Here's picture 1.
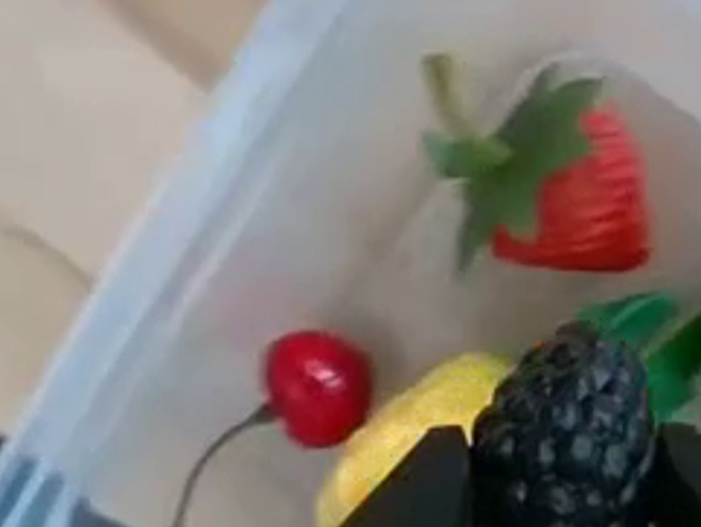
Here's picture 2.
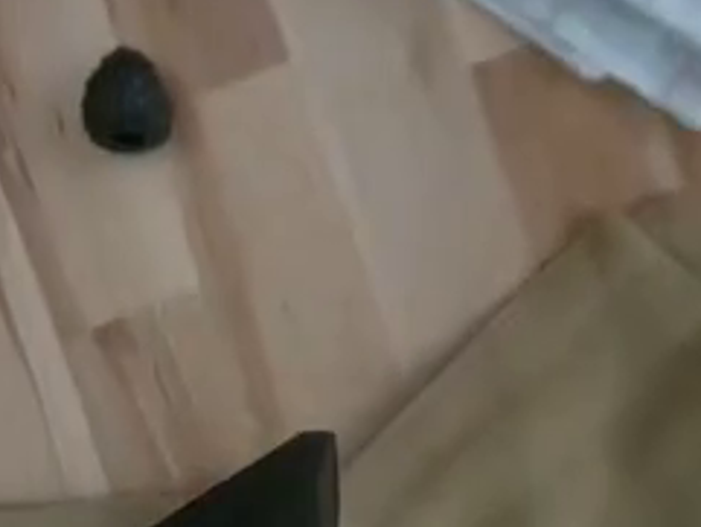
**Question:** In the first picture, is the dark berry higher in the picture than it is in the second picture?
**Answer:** No.

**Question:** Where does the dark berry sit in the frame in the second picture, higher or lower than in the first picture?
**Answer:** Higher.

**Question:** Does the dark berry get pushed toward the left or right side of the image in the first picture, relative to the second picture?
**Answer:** Right.

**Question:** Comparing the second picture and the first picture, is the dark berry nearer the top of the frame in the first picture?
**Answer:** No.

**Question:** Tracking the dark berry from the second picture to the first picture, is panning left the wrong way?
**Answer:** Yes.

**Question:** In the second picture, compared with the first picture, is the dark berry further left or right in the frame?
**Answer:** Left.

